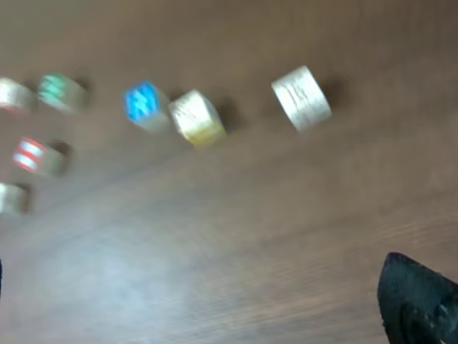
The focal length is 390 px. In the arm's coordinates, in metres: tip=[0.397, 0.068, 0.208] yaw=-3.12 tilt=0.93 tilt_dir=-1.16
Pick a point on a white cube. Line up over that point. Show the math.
White cube: pixel (297, 90)
Where the gripper would land: (331, 287)
Error right in the image ~ -0.002 m
Error up in the image ~ 0.140 m
Image right, in the arm's axes = (cos(yaw), sin(yaw)) = (cos(-3.12), sin(-3.12)) = (-1.000, -0.022)
Image up, in the arm's axes = (-sin(yaw), cos(yaw)) = (0.022, -1.000)
Move = error right * image right + error up * image up = -0.002 * (-1.000, -0.022) + 0.140 * (0.022, -1.000) = (0.005, -0.140) m
Target = tip + move = (0.397, 0.068) + (0.005, -0.140) = (0.402, -0.072) m
Length of the move = sqrt(0.005**2 + (-0.140)**2) = 0.140 m
Lined up to begin with (within 0.02 m)? 0.140 >= 0.02, so no
